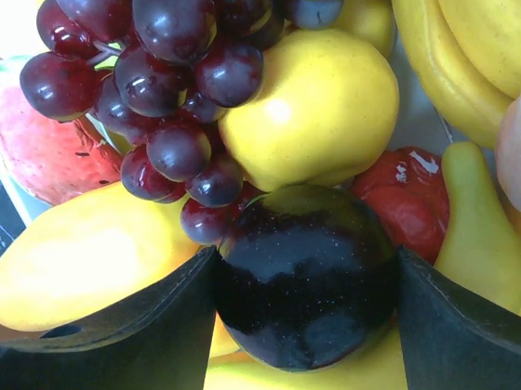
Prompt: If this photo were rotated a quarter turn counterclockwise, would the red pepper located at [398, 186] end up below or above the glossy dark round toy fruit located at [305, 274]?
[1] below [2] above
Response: 2

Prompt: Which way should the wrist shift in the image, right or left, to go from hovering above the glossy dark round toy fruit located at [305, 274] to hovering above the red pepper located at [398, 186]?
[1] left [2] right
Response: 2

